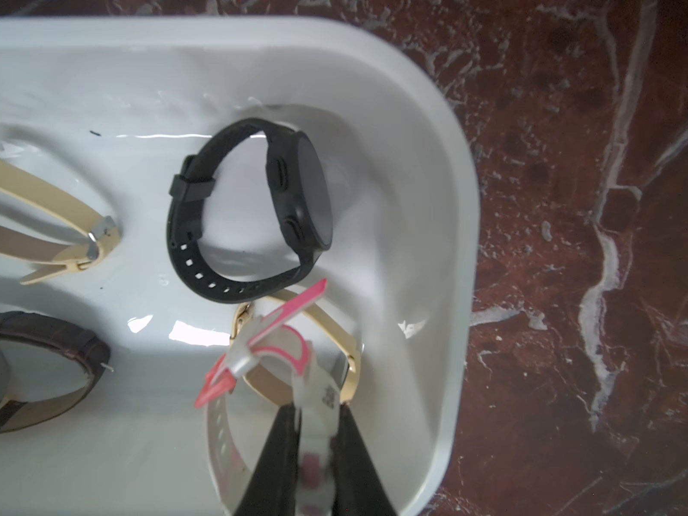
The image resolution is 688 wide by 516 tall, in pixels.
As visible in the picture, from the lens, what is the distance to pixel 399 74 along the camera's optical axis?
0.241ft

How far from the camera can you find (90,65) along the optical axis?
0.08m

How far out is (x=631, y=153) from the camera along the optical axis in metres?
0.15

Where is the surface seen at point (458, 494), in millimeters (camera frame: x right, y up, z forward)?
(72, -141, 197)

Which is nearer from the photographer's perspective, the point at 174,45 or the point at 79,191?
the point at 174,45

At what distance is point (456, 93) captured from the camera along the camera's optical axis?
13.8cm

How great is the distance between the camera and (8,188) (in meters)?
0.10

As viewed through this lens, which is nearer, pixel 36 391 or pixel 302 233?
pixel 302 233

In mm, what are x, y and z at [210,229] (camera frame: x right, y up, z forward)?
(-65, 13, 135)

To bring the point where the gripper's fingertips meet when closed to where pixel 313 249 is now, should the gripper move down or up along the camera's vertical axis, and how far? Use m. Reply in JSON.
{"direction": "up", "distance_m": 0.052}

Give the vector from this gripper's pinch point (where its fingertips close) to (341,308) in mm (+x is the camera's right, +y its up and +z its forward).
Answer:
(9, 25, 56)

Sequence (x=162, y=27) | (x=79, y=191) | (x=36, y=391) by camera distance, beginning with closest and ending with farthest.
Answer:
(x=162, y=27)
(x=79, y=191)
(x=36, y=391)

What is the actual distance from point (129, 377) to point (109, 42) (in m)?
0.15

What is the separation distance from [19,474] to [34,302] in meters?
0.07

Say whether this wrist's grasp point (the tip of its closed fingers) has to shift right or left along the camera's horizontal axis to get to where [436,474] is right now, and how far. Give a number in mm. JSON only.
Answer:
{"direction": "right", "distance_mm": 42}

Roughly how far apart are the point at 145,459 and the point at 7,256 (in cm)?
10.8

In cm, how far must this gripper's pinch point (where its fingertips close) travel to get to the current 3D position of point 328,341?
5.9

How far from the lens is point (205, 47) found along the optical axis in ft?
0.23

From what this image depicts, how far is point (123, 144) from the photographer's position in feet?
0.40

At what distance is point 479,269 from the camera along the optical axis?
0.526 feet

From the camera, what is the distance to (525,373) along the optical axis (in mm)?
179

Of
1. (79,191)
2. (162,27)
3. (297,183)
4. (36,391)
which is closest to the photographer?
(162,27)

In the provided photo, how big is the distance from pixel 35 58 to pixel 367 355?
0.530 feet

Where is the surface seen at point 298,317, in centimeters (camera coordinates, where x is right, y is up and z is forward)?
(-2.4, -2.9, 14.9)

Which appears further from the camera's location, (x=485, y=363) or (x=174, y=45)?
(x=485, y=363)

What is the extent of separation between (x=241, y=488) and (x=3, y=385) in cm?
15.8

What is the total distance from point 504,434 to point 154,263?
221 mm
